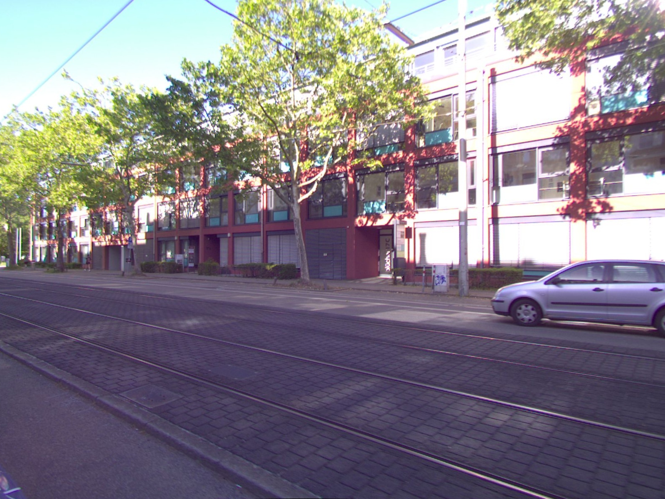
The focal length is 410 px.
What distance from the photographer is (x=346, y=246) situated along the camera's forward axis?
24411 millimetres

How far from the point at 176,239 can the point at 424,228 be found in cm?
2317

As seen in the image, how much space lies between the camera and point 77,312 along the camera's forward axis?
1010 centimetres

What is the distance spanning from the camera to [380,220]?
23011 millimetres

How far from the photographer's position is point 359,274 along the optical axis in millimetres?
24487

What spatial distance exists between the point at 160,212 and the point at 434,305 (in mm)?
31151

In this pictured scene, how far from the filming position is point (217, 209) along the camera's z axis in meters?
34.3

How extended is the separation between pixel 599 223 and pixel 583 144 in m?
3.16

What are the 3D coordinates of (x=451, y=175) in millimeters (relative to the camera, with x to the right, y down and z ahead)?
(7149, -4332, 25517)

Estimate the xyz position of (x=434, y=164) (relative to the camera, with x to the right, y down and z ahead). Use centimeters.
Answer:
(516, -420, 2132)

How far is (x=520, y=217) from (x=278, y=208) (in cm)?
1667

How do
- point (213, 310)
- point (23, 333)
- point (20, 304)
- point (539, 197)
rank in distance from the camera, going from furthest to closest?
point (539, 197), point (20, 304), point (213, 310), point (23, 333)

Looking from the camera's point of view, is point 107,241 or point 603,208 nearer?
point 603,208

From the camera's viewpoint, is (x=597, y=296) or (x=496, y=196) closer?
(x=597, y=296)

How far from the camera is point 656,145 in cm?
1921

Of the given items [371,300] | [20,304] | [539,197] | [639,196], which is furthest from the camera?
[539,197]

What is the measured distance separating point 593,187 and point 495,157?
13.4ft

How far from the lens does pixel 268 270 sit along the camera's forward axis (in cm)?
2599

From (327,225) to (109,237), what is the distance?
30.7m

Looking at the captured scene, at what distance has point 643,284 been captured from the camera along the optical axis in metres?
8.19

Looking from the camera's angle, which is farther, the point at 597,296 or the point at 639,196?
the point at 639,196

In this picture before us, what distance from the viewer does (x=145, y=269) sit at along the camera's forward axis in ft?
117

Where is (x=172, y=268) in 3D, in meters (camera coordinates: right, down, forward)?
(-13.26, 1.53, 33.59)
